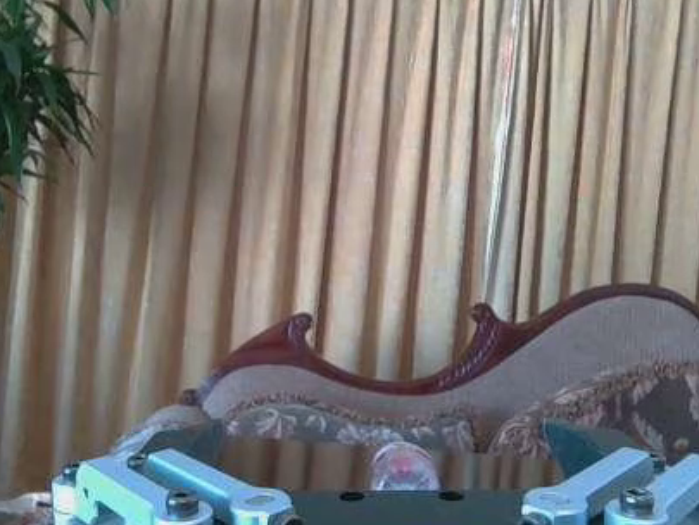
What's the 3D distance the spot at (339,95) to the spot at (283,75)?
A: 0.11 metres B: 0.22 metres C: 0.06 metres D: 0.45 metres
B
How far from the camera would you say the spot at (380,116) is?
A: 26.63 metres B: 12.31 metres C: 5.69 metres D: 2.63 metres
D
How far off is the spot at (283,75) from whoever took this picture?
A: 1.41 metres B: 2.61 metres
B
How far from the camera would you say the spot at (316,180) is?
A: 5.31 metres B: 2.61 metres
B
The spot at (439,384) — depth?
A: 1.46 metres B: 2.09 metres
B
What is the depth value of the spot at (233,360)?
A: 0.55 metres B: 2.06 metres C: 0.28 metres D: 1.06 metres
B
Say which is nearer to the lens: the spot at (339,95) or the spot at (473,342).
A: the spot at (339,95) B: the spot at (473,342)
B
